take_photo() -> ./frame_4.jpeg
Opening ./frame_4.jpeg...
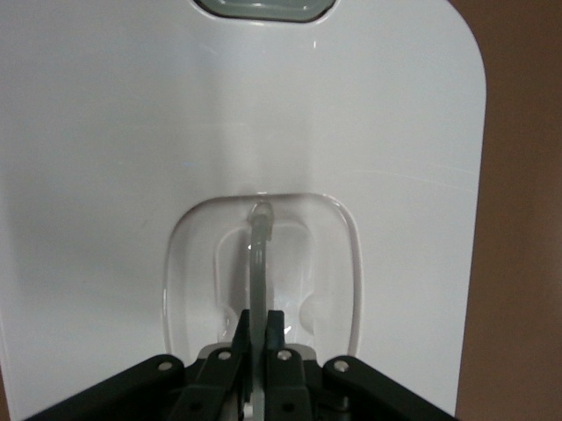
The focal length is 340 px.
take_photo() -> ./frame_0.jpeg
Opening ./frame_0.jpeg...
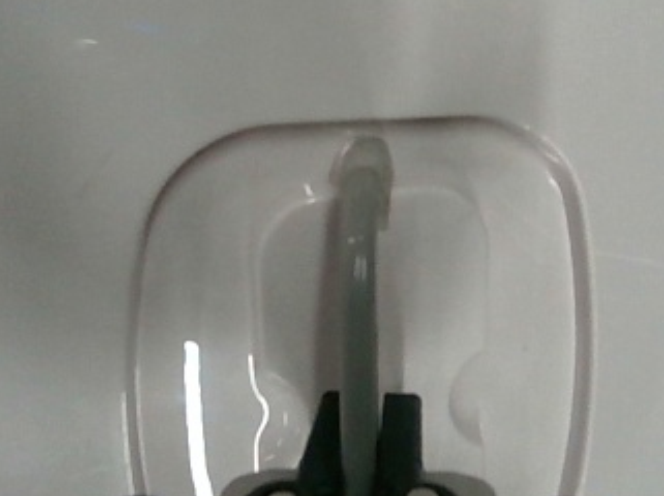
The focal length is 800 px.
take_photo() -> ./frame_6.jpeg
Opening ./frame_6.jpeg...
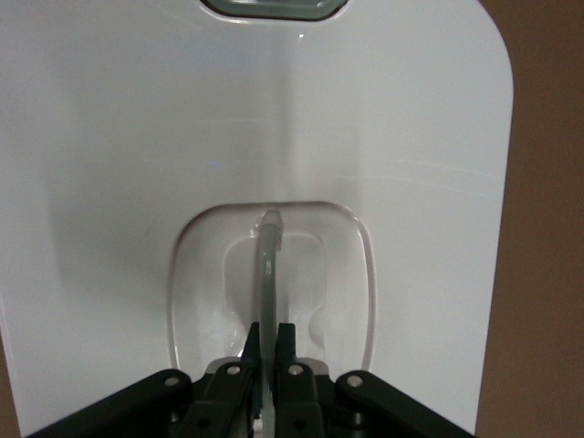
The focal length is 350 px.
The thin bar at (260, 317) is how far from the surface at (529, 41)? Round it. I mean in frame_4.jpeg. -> around 16 inches
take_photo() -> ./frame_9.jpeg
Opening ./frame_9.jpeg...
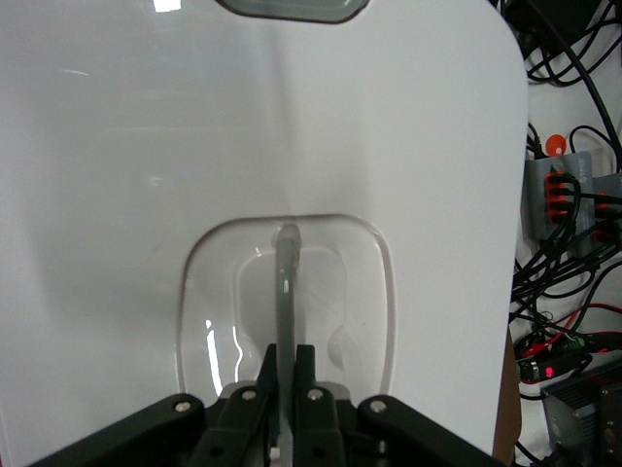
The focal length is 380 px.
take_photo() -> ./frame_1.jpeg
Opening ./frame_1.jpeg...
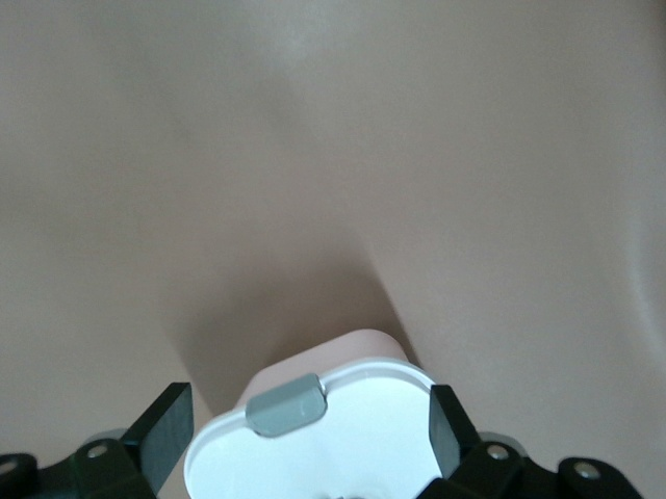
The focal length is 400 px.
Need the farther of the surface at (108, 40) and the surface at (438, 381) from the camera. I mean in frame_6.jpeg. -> the surface at (438, 381)
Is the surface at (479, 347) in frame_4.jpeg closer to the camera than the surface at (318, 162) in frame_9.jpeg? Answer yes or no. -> no
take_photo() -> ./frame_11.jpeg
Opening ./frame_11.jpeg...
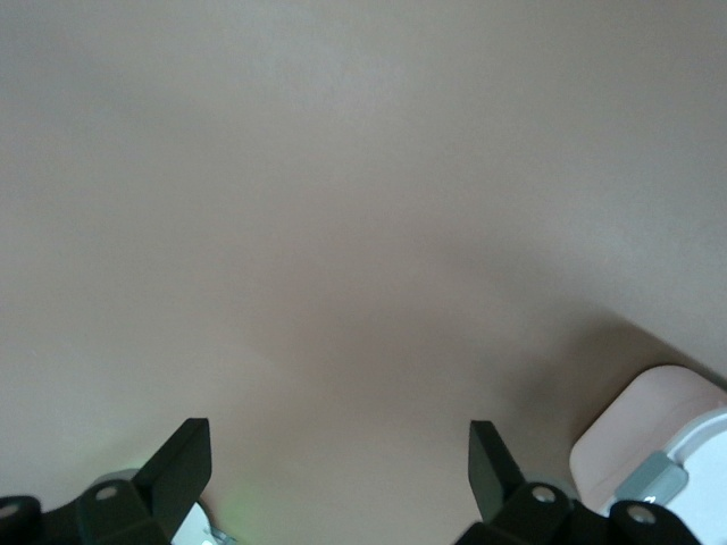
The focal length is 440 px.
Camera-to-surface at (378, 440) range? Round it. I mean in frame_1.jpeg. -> around 13 inches
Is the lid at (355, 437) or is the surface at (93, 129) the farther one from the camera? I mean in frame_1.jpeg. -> the surface at (93, 129)
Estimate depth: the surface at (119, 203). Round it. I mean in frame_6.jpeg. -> around 6 inches
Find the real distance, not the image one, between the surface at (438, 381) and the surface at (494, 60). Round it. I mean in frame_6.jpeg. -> around 7 inches
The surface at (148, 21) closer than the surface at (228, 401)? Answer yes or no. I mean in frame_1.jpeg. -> yes
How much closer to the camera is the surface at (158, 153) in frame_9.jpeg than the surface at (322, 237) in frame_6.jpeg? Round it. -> 1 inch
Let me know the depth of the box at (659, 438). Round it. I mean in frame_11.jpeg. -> around 17 inches
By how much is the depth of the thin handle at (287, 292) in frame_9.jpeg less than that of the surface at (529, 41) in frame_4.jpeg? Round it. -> 7 inches
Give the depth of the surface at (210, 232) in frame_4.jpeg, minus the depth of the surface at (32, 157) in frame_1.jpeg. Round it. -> -11 inches
